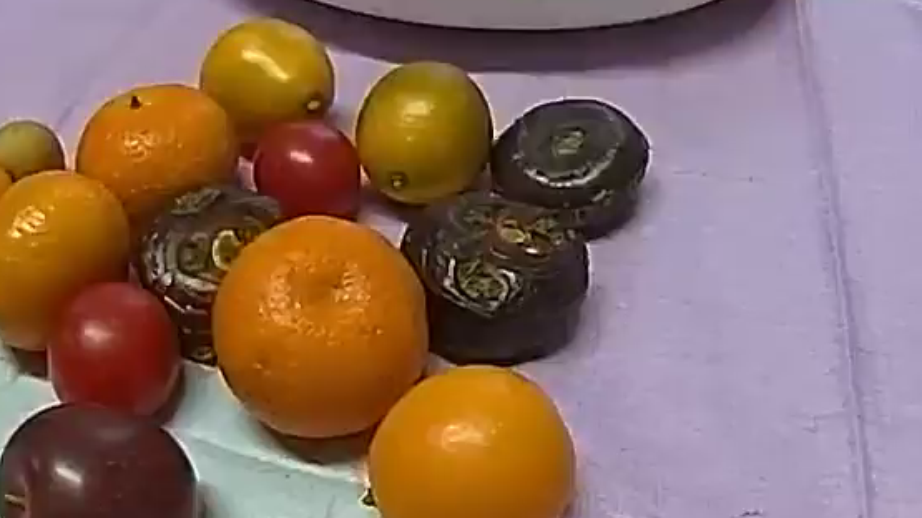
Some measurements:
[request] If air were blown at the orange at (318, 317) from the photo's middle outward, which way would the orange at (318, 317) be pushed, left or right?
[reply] left
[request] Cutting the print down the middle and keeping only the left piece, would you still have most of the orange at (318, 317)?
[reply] yes
